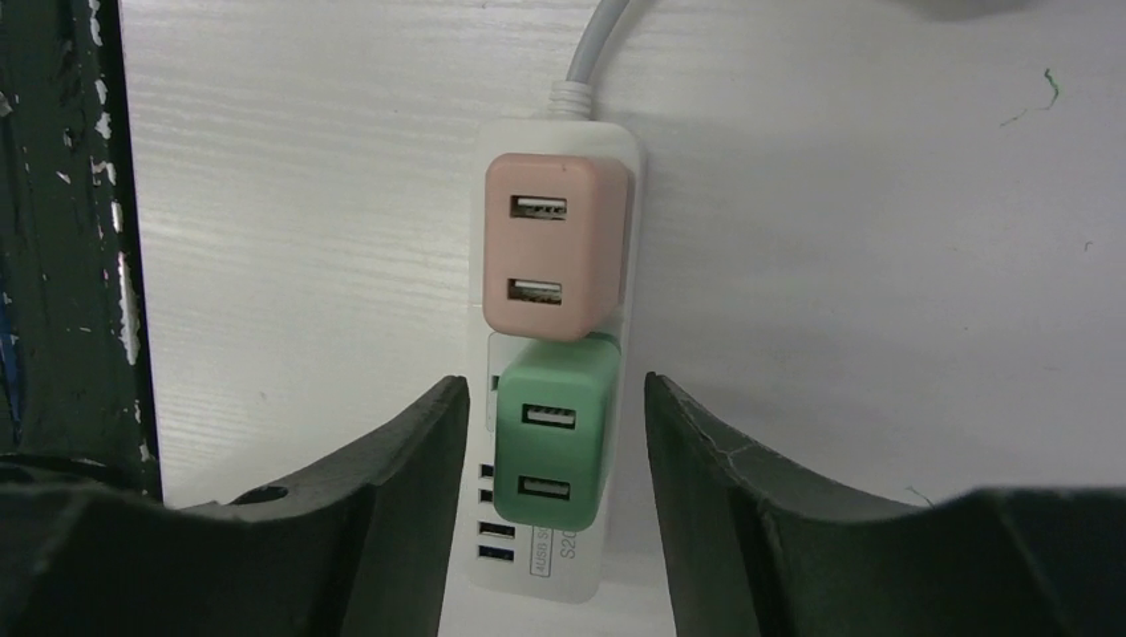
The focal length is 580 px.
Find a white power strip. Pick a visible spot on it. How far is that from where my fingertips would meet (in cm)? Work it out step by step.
Where the fingertips would meet: at (553, 385), depth ≈ 15.0 cm
White power strip: at (549, 564), depth ≈ 19.4 cm
Forward = object depth − fingertip depth = 19.4 − 15.0 = 4.4 cm
Right of the fingertips ≈ -0.2 cm
Down from the fingertips ≈ 6.6 cm
Straight-line distance = √(forward² + right² + down²) = √(4.4² + (-0.2)² + 6.6²) = 7.9 cm
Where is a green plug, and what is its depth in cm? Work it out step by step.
Pixel: (557, 385)
Opposite edges: (497, 423), (605, 437)
Size in pixels = √((605 − 497)² + (437 − 423)²) = 109 px
Real size ≈ 2.5 cm
Depth = focal length × real size / size in pixels = 580 × 2.5 / 109 = 13.3 cm
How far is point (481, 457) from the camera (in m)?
0.188
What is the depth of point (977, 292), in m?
0.180
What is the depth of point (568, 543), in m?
0.190
